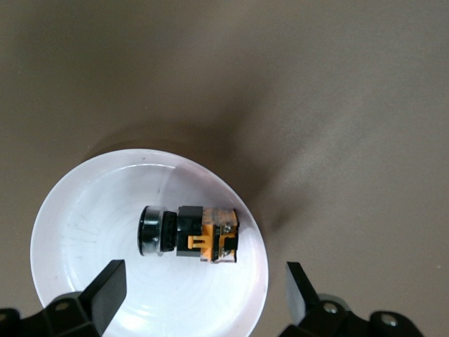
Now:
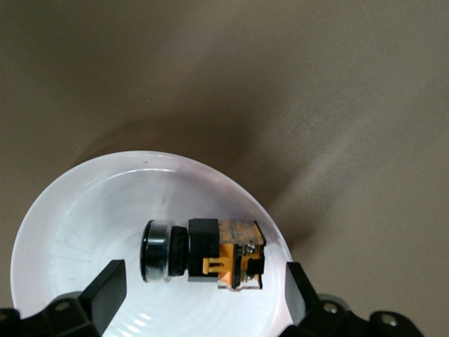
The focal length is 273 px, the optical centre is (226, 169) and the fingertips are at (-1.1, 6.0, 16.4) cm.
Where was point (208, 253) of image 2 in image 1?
[192, 232]
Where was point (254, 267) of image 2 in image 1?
[229, 244]
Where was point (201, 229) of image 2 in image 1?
[188, 213]
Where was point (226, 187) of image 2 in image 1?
[210, 181]
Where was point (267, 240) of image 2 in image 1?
[242, 223]
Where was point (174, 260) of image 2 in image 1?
[165, 238]
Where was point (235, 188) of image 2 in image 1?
[218, 182]
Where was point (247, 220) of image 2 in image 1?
[227, 208]
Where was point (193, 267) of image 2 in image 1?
[180, 243]
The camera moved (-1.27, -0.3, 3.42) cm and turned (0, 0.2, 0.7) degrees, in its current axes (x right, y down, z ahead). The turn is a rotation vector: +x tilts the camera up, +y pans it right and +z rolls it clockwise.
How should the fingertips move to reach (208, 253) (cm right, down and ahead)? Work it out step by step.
In image 1: (192, 232)
Lens distortion: small
Corrected for the turn = (192, 232) rotated by (0, -0.2, -0.7) degrees = (192, 232)
Parallax in y = 232 − 253 = -21 px
Pixels from centre = 232 − 169 = 63 px
Depth = (focal length × move down − pixels from centre × move ahead) ÷ parallax = (273 × (-0.3) − 63 × 3.42) ÷ (-21) = (-81.9 − 215.46) ÷ (-21) = -297.36 ÷ (-21) = 14.2 cm
Right of the camera = (x − centre x) × depth ÷ focal length = (208 − 226) × 14.2 ÷ 273 = -0.9 cm
Down from the camera = (y − centre y) × depth ÷ focal length = (253 − 169) × 14.2 ÷ 273 = 4.4 cm
From the fingertips = (right, down, depth) − fingertips = (-0.9, 4.4, 14.2) − (-1.1, 6.0, 16.4) = (0.2, -1.6, -2.2) cm
If I closed now, would that point be between the fingertips? no
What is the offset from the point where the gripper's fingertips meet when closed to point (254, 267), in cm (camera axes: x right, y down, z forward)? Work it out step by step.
In image 1: (229, 244)
Lens distortion: small
Corrected for the turn = (229, 244) rotated by (0, -0.2, -0.7) degrees = (229, 244)
Parallax in x = 229 − 254 = -25 px
Pixels from centre = 229 − 226 = 3 px
Depth = (focal length × move right − pixels from centre × move ahead) ÷ parallax = (273 × (-1.27) − 3 × 3.42) ÷ (-25) = (-346.71 − 10.26) ÷ (-25) = -356.97 ÷ (-25) = 14.3 cm
Right of the camera = (x − centre x) × depth ÷ focal length = (254 − 226) × 14.3 ÷ 273 = 1.5 cm
Down from the camera = (y − centre y) × depth ÷ focal length = (267 − 169) × 14.3 ÷ 273 = 5.1 cm
From the fingertips = (right, down, depth) − fingertips = (1.5, 5.1, 14.3) − (-1.1, 6.0, 16.4) = (2.6, -0.9, -2.1) cm
If I closed now, would that point be between the fingertips? maybe
